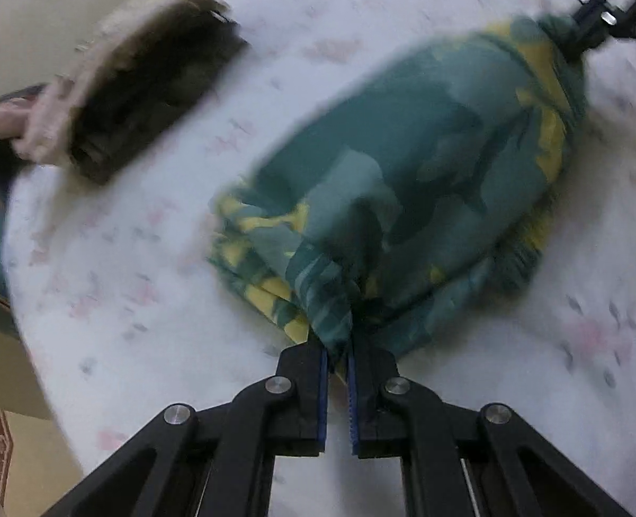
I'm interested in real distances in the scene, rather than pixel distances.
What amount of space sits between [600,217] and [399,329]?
6.09 inches

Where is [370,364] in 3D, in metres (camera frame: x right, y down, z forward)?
(0.016, 0.033, 0.096)

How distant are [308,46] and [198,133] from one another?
16.1cm

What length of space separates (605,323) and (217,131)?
1.149 ft

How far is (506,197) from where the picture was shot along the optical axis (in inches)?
5.46

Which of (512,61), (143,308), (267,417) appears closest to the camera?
(267,417)

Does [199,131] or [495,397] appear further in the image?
[199,131]

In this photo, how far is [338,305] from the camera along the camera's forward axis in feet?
0.40

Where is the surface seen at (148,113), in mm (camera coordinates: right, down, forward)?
(-200, -165, 316)

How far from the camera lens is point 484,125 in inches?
5.07

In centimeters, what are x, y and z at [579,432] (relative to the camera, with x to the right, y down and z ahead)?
(13.6, 9.6, 11.2)

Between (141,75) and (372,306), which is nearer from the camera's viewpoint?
(372,306)

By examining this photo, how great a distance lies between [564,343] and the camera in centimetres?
13.5

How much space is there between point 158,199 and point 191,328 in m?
0.14

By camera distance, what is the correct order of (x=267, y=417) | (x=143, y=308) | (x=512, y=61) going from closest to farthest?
1. (x=267, y=417)
2. (x=512, y=61)
3. (x=143, y=308)

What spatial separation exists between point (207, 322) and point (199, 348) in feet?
0.06

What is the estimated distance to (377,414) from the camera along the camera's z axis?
0.07m

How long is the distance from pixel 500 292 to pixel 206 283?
0.19 m

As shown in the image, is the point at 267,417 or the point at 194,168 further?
the point at 194,168

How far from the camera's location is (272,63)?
32.5cm

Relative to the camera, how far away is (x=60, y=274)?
292 millimetres

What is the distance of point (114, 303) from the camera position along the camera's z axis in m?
0.24

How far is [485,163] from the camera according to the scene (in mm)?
135
